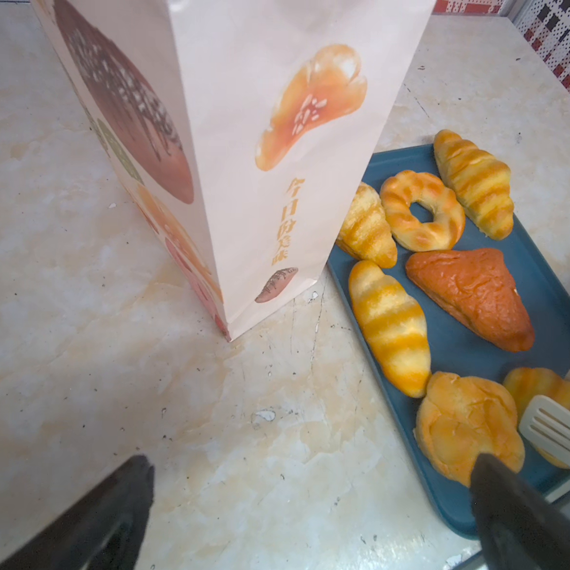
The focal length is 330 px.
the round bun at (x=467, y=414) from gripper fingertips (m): 0.229
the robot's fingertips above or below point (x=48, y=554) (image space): above
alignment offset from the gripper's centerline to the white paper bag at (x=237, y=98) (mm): left: 22, up: 91
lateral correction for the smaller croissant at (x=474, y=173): right
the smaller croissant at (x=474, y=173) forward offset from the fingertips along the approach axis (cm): 34.6
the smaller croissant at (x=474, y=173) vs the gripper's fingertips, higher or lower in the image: higher
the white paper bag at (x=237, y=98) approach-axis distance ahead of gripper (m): 0.055
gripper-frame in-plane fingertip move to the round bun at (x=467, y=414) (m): right: 0.133, down: 0.124
